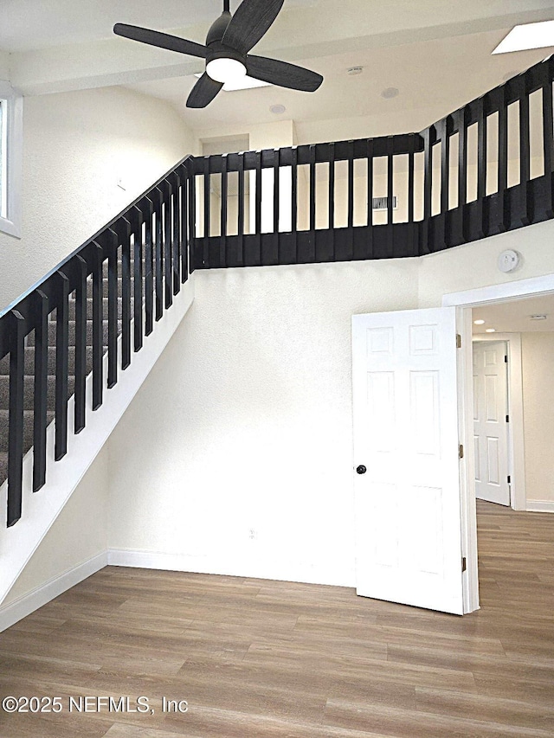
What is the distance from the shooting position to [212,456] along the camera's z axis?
4508 millimetres

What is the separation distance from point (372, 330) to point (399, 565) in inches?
65.8

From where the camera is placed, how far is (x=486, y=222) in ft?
11.8

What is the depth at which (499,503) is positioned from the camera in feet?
23.5

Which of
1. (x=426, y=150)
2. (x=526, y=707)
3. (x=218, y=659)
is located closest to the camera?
(x=526, y=707)

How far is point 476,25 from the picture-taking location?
3.27m

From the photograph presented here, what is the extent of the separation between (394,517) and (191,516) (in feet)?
5.38

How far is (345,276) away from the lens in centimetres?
430

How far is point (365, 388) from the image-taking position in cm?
407

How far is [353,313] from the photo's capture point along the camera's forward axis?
14.0 feet

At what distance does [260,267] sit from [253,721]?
3091mm

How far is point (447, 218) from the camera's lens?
3.90m

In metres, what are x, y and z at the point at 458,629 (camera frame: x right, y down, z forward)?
(1.14, 1.63, 3.49)

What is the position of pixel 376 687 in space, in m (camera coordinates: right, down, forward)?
(0.51, 1.61, 2.82)

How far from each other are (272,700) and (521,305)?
361cm

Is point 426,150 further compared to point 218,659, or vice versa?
point 426,150

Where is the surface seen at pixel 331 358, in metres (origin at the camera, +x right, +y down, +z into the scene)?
(0.42, -0.08, 4.30)

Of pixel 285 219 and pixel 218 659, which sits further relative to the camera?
pixel 285 219

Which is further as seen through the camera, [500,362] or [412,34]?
[500,362]

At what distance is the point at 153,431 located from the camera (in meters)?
4.65

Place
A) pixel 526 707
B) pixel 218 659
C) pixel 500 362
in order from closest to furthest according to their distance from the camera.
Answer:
pixel 526 707
pixel 218 659
pixel 500 362

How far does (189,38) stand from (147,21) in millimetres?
274

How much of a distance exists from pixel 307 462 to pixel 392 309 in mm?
1336
